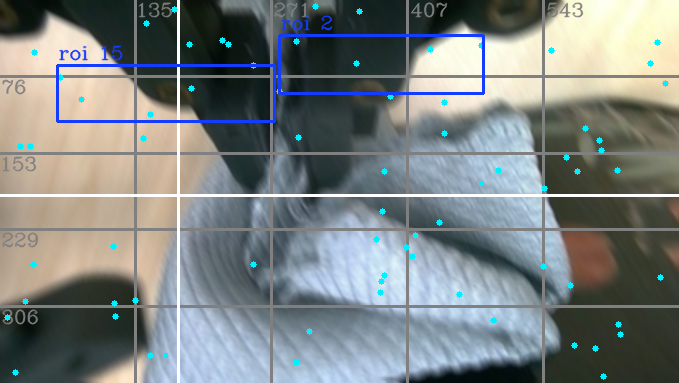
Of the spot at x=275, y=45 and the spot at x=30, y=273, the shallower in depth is the spot at x=275, y=45.
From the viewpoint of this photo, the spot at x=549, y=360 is 0.066 m away.
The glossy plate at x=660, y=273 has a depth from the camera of 0.088 m.
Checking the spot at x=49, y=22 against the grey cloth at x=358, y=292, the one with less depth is the grey cloth at x=358, y=292.
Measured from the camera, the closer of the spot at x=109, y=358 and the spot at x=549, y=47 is the spot at x=109, y=358.
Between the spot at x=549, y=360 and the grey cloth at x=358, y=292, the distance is 0.031 m.
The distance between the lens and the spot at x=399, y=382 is 0.068 m.
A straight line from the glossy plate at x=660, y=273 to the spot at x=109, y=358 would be 0.111 m long.
